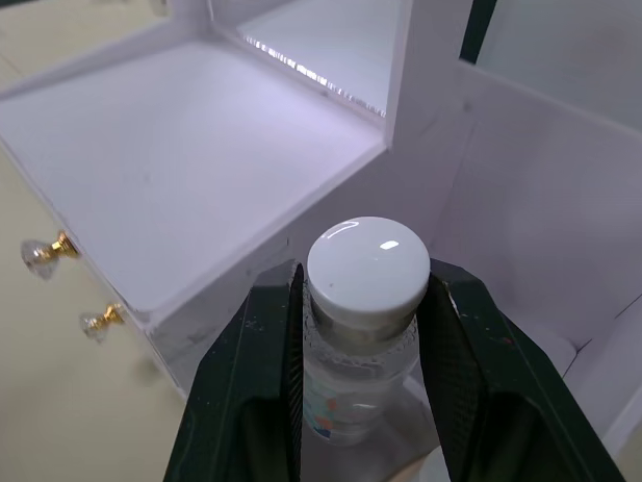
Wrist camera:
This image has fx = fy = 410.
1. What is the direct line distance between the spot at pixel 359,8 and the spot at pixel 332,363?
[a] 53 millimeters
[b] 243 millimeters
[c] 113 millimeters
[b] 243 millimeters
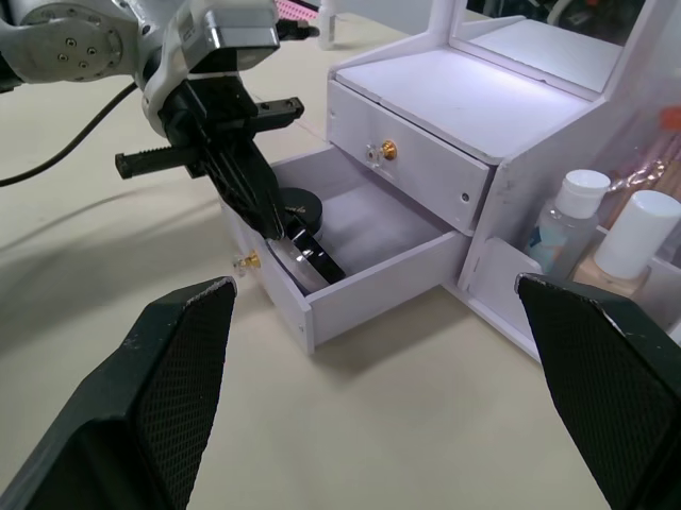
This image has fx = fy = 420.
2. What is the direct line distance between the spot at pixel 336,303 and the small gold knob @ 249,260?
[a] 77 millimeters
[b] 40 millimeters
[a] 77 millimeters
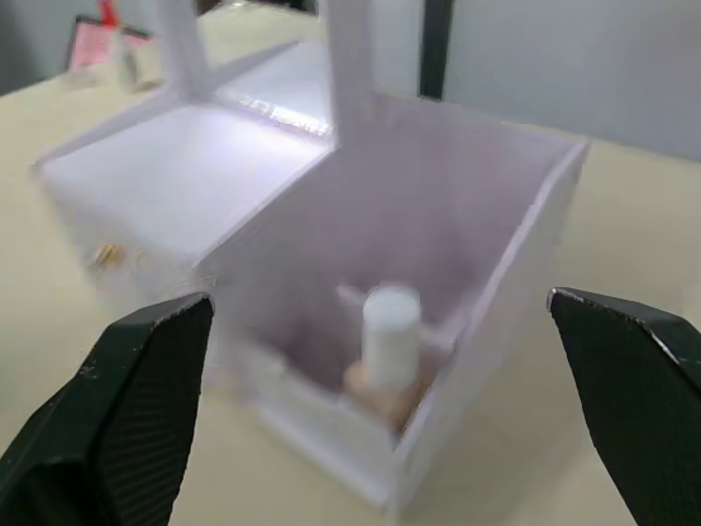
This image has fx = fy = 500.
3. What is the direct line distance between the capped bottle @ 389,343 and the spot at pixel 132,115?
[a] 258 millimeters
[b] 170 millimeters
[a] 258 millimeters
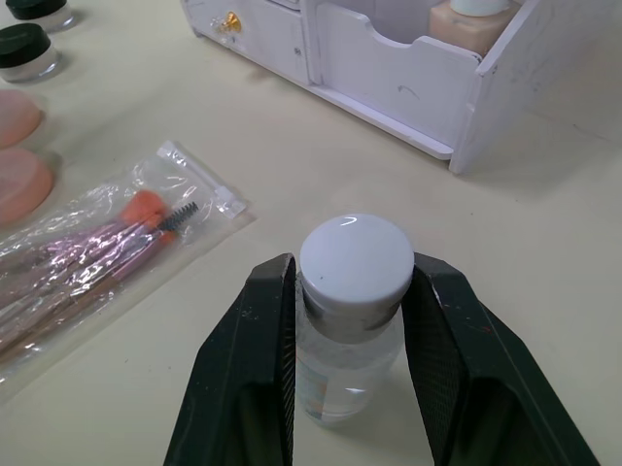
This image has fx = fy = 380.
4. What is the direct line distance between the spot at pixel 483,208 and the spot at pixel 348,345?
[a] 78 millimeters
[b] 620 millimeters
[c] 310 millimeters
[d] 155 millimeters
[d] 155 millimeters
